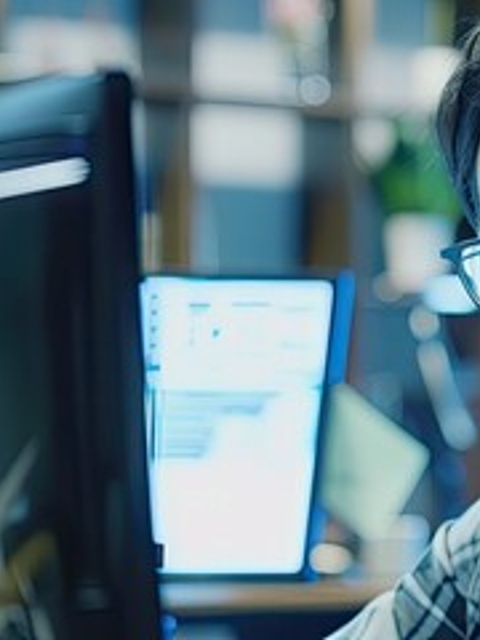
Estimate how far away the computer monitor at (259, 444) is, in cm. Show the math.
Endpoints: (246, 276), (246, 578)
Actual span ≈ 35.0 cm
Apparent span = 578 − 276 = 302 px
Focal length ≈ 1820 px
Depth = focal length × actual span / apparent span = 1820 × 35.0 / 302 = 210.9 cm
